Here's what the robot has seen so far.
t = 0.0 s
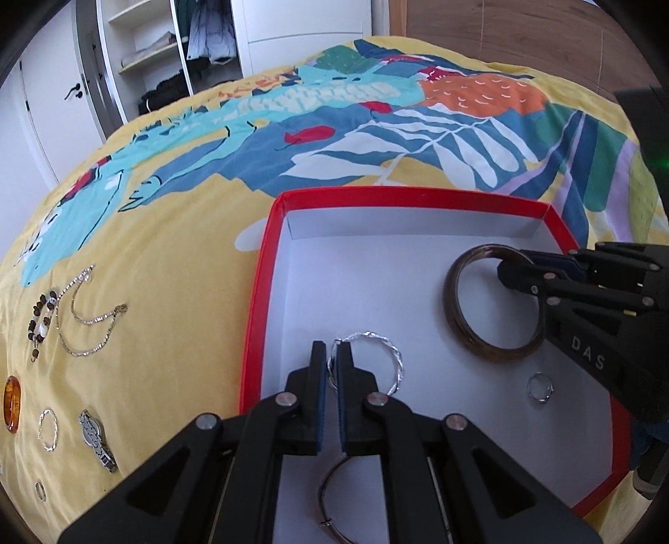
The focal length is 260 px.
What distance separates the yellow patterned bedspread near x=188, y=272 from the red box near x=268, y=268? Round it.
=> 0.08m
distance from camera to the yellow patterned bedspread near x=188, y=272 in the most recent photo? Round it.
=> 0.16m
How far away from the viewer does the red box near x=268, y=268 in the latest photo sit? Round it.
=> 0.12m
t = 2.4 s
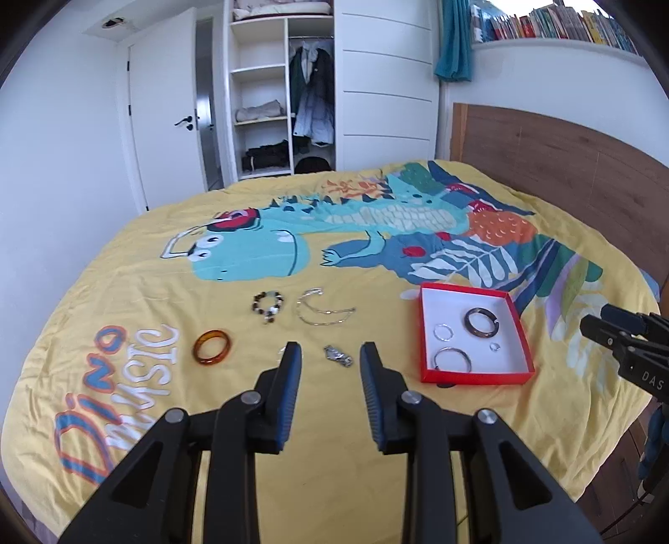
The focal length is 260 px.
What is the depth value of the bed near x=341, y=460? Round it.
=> 0.26m
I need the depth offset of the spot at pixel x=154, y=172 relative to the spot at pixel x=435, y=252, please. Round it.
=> 1.03m
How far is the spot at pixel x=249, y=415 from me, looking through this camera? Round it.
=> 0.07m
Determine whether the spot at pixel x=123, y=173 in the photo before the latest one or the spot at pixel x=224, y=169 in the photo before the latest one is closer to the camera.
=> the spot at pixel x=224, y=169 in the photo before the latest one
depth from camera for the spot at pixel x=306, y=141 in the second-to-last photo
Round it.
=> 0.26m
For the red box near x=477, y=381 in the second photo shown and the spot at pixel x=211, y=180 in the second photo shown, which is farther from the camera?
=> the spot at pixel x=211, y=180 in the second photo shown
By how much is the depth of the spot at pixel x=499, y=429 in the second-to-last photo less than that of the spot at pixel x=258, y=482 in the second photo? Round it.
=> 0.14m
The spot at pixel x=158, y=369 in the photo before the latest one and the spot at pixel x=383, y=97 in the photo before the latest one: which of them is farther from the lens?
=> the spot at pixel x=383, y=97 in the photo before the latest one
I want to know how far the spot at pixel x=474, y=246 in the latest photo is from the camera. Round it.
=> 0.66m
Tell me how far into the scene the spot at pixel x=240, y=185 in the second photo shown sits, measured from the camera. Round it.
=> 1.12m
